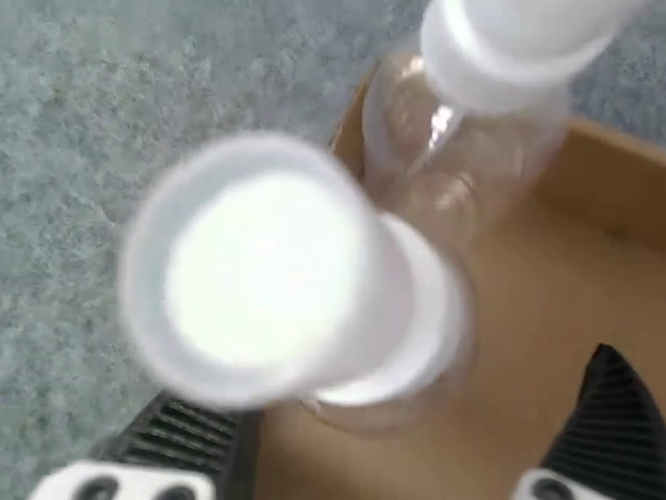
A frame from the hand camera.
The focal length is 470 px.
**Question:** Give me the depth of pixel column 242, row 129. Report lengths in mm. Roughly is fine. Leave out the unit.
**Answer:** 209

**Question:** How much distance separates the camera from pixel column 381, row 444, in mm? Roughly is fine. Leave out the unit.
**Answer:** 172

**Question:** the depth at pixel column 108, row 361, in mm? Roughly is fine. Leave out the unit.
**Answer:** 185

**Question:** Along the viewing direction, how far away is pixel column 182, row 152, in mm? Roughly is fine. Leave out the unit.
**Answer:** 207

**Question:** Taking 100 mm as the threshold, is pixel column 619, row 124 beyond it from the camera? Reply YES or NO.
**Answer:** YES.

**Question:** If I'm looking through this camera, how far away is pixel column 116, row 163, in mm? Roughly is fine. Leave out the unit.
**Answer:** 210

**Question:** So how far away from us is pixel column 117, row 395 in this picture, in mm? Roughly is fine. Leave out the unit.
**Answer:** 182

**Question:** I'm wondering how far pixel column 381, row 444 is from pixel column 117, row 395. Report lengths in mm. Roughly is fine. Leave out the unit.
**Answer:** 103

